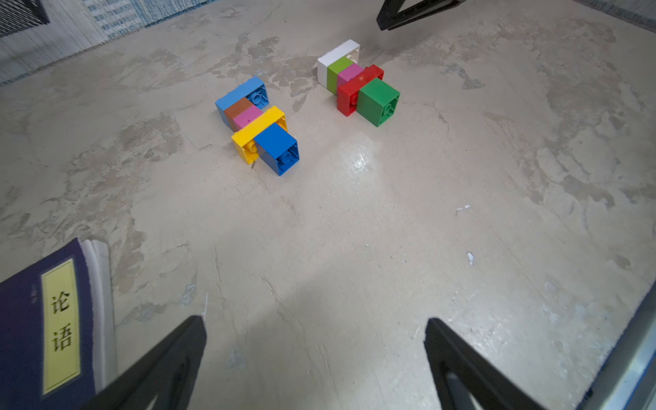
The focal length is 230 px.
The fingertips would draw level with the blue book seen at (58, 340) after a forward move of 52 millimeters.
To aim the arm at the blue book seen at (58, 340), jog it 206 millimeters left and 89 millimeters down.
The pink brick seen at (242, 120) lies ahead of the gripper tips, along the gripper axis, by 203 millimeters.
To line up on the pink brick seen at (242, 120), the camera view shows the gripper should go up.
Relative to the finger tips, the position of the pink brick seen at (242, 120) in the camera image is higher.
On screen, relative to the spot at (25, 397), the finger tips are higher.
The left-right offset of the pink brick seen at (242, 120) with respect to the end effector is 83 millimeters left.
